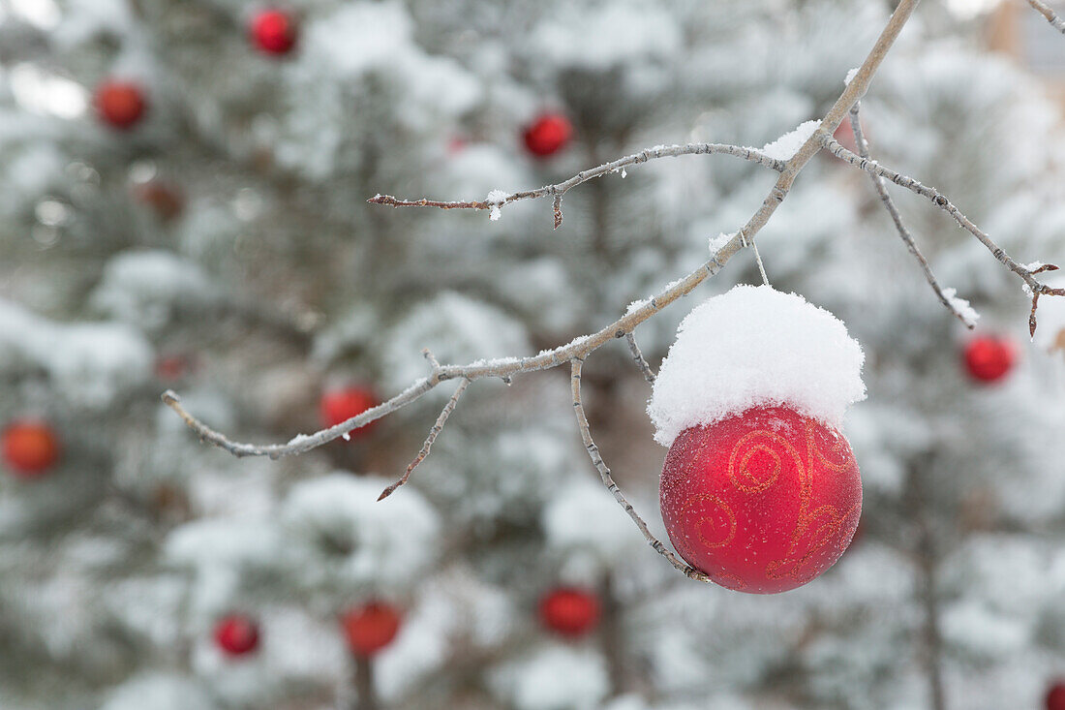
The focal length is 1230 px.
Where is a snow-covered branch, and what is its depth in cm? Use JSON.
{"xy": [590, 175], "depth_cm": 41.1}
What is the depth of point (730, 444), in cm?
44.7
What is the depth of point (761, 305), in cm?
45.7
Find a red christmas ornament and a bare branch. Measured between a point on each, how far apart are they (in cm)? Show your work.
Red christmas ornament: pixel (762, 498), depth ~ 44.1 cm
Bare branch: pixel (465, 370), depth ~ 41.8 cm
Gap across the image ~ 11.5 cm
Depth gap = 44.1 - 41.8 = 2.3 cm
Straight-line distance = sqrt(gap across the image**2 + depth gap**2) = sqrt(11.5**2 + 2.3**2) = 11.7 cm
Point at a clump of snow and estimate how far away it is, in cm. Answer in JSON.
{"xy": [756, 362], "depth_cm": 45.2}
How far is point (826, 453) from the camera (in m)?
0.451
